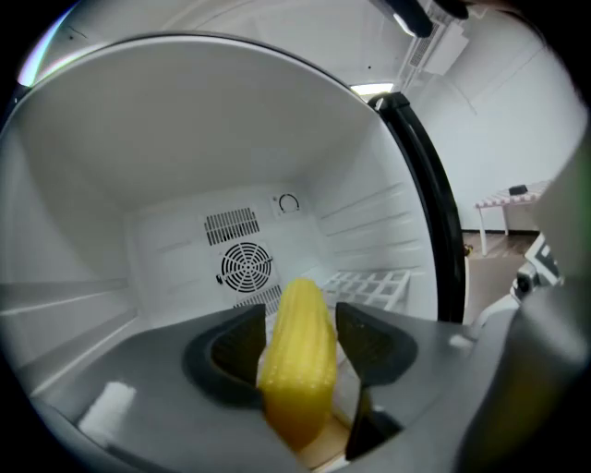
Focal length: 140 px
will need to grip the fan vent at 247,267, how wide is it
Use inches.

3.4 in

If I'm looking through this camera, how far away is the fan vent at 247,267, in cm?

22.5 cm

